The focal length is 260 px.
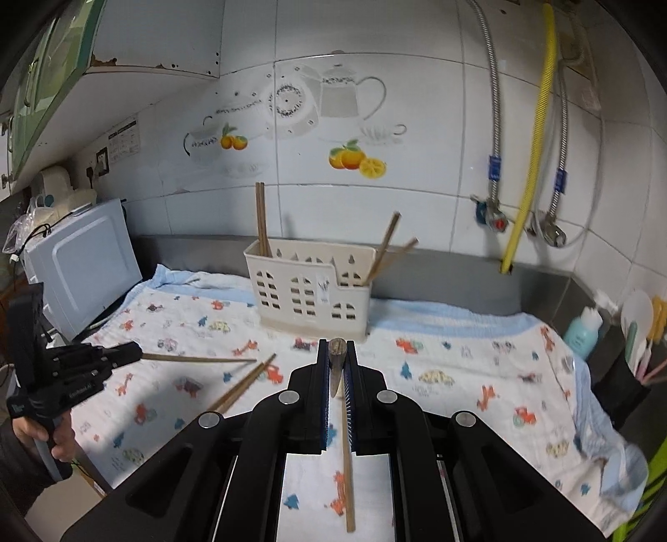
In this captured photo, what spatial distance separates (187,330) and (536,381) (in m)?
0.63

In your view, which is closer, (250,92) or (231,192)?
(250,92)

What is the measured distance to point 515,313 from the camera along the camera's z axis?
450mm

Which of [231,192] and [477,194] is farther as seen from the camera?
[231,192]

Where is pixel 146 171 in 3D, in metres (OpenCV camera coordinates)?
(-0.487, -0.292, 0.491)

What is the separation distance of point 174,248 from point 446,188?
0.63 m

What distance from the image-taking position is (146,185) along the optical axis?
512 millimetres

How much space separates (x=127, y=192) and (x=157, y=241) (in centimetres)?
20.3

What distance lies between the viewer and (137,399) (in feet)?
0.93

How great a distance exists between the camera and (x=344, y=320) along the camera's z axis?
39.3 centimetres

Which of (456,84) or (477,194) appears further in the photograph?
(477,194)

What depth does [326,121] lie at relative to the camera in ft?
1.24

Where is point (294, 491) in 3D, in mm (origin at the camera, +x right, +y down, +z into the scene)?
(-41, 224, 208)

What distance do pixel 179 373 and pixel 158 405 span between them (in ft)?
0.23

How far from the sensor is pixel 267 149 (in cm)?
42.3

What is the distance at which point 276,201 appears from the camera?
0.47 meters

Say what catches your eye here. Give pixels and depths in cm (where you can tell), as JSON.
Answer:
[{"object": "blue bottle", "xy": [584, 329]}, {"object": "holder", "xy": [309, 292], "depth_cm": 37.5}, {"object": "white appliance", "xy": [84, 267]}]

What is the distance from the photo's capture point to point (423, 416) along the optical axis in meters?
0.07
